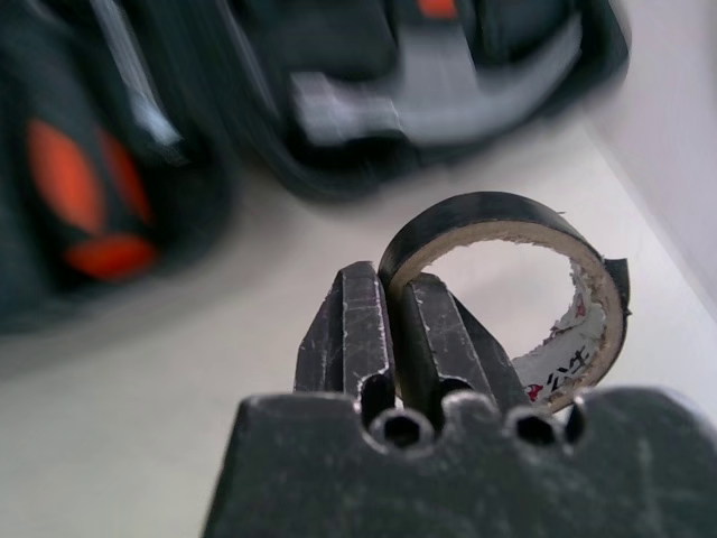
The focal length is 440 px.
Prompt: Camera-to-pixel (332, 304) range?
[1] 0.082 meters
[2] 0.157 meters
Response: [1] 0.082 meters

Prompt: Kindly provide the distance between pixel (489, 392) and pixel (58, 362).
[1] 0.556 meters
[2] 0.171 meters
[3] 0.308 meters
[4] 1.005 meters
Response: [2] 0.171 meters

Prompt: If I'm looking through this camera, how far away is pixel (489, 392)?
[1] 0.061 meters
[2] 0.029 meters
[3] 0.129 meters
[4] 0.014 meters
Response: [1] 0.061 meters

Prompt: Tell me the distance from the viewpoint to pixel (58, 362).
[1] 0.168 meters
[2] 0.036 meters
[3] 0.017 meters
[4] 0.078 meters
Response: [1] 0.168 meters

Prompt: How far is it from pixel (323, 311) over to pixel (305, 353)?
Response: 0.012 meters

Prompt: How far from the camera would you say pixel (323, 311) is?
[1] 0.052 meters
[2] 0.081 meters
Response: [2] 0.081 meters

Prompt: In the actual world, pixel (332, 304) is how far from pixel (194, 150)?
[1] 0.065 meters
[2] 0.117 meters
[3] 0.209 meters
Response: [2] 0.117 meters

